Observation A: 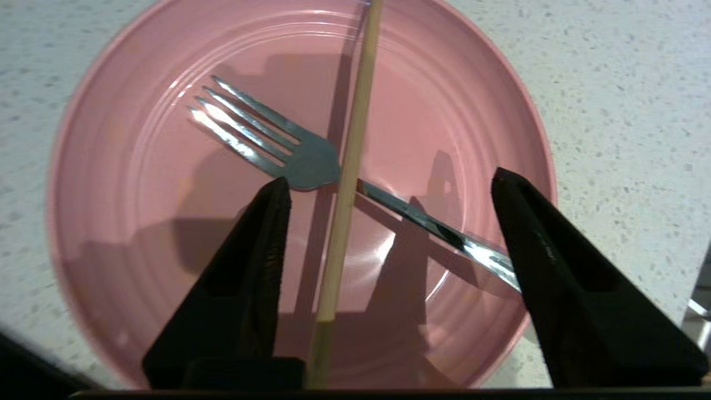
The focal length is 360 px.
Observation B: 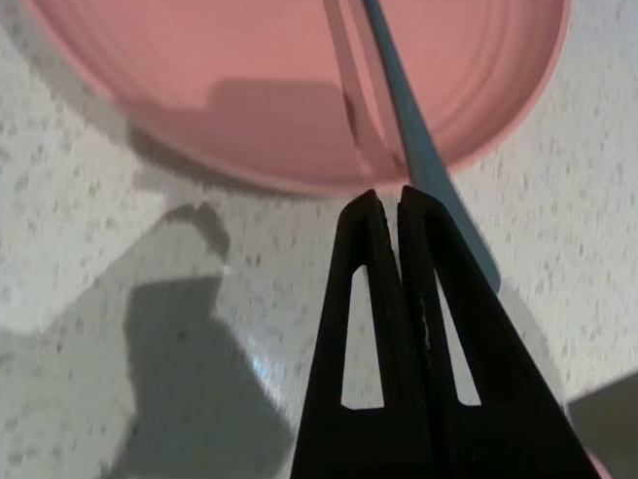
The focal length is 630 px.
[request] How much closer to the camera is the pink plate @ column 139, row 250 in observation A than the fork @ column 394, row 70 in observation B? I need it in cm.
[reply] 7.5 cm.
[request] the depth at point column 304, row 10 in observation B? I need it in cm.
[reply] ~22.7 cm.
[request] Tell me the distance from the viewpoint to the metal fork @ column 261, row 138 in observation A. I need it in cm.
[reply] ~16.3 cm.
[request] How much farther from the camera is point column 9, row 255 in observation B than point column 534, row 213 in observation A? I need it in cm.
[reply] 8.5 cm.
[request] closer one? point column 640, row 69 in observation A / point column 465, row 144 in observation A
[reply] Point column 465, row 144 in observation A.
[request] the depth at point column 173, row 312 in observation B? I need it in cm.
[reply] ~20.3 cm.
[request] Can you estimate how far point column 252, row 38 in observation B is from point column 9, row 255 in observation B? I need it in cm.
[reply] ~10.5 cm.
